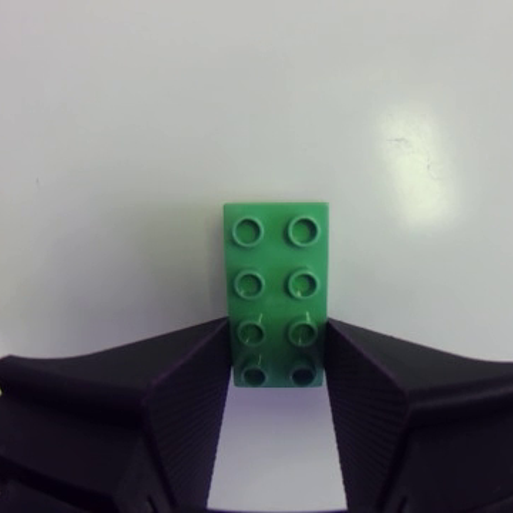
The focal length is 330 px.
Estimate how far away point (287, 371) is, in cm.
10.8
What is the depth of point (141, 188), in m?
0.13
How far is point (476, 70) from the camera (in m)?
0.11
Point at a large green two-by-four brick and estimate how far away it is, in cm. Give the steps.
Location: (278, 287)
Endpoints: (227, 294), (327, 294)
Apparent size = 327 − 227 = 100 px
Actual size ≈ 3.3 cm
Distance = focal length × actual size ÷ apparent size = 330 × 3.3 ÷ 100 = 10.9 cm
